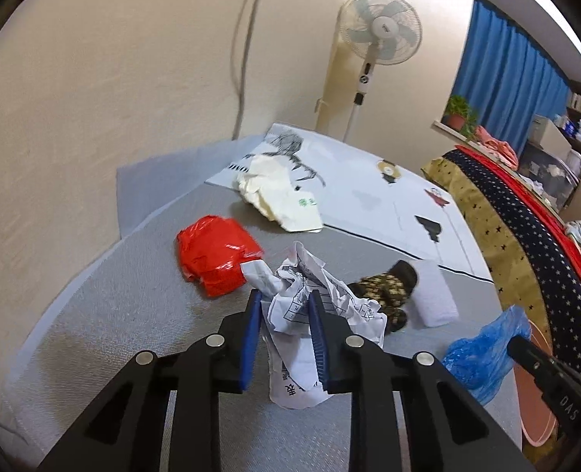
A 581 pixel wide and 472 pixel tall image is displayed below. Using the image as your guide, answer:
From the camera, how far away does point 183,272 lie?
18.4cm

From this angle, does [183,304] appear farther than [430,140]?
No

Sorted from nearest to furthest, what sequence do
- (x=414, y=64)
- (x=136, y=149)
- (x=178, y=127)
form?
(x=136, y=149)
(x=178, y=127)
(x=414, y=64)

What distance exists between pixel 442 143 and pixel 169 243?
1696mm

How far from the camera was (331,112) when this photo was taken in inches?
53.05

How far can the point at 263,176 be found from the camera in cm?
30.4

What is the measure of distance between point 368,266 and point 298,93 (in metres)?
0.636

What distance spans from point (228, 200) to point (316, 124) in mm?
1338

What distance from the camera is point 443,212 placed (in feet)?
1.348

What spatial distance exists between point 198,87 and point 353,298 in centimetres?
25.5

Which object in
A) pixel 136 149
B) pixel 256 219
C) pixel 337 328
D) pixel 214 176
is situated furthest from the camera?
pixel 214 176

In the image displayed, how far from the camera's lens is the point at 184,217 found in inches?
9.17

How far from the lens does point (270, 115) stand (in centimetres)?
48.5

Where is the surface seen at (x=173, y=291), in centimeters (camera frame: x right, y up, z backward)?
(-9.3, -4.4, -16.8)

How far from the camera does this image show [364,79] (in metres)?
1.013

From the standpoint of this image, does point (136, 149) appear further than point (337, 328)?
Yes

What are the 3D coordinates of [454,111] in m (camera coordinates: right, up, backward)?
(1.228, 0.926, -1.256)

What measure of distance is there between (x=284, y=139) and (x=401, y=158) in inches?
48.93

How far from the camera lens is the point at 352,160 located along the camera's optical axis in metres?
0.478

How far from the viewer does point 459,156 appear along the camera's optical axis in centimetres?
82.6

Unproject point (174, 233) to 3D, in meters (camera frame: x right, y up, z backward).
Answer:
(-0.113, 0.002, -0.211)

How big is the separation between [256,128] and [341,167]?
186 mm

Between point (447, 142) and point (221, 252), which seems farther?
point (447, 142)
